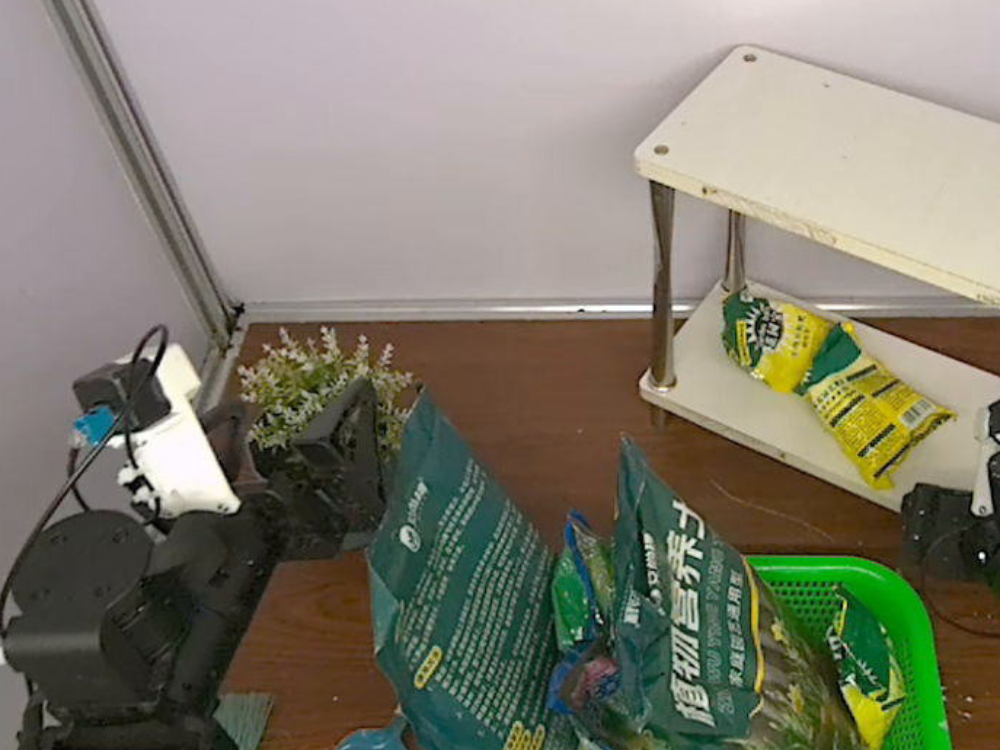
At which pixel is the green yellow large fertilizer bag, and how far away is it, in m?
(709, 650), 0.726 m
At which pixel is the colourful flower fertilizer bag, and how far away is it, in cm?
(585, 600), 78.2 cm
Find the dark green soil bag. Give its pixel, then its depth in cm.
(470, 640), 72.6 cm
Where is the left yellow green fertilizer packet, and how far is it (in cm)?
(794, 348), 106.8 cm
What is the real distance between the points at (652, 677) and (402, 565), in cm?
17.5
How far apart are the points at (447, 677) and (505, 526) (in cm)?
13.4
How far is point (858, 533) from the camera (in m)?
1.03
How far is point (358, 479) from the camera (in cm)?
57.7
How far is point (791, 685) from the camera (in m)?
0.76
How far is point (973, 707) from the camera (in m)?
0.93
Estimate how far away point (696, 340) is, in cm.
112.3
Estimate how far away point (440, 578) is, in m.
0.73
